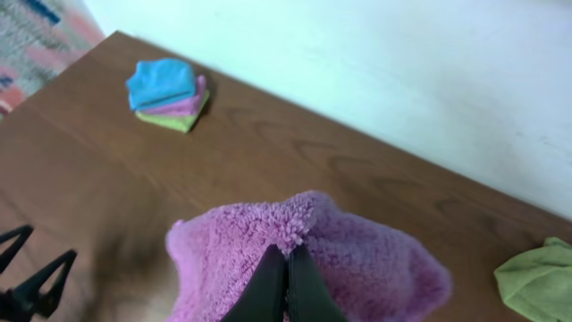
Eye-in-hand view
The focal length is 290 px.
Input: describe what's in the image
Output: A black gripper is over a crumpled purple cloth on a brown wooden surface, with a small stack of folded blue, pink and green cloths near a white wall and a green cloth at the right edge.
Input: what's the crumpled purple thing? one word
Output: Cloth
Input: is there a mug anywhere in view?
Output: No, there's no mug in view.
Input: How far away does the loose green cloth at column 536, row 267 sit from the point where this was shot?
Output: Roughly 507 mm.
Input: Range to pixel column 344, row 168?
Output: Roughly 651 mm.
